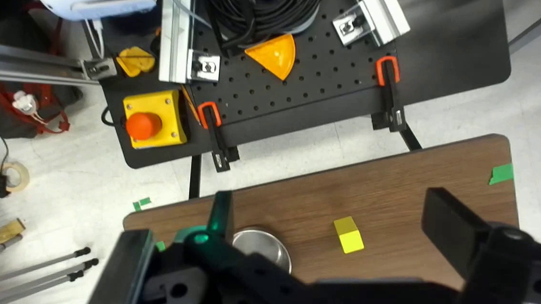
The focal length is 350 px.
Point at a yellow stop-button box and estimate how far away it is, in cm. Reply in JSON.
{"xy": [161, 130], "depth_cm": 50.2}
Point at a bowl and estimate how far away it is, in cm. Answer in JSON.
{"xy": [259, 242], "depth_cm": 58.8}
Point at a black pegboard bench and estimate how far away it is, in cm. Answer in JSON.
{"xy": [295, 94], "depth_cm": 51.9}
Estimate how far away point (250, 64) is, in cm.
51.8
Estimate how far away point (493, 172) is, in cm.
54.4
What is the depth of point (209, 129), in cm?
52.9
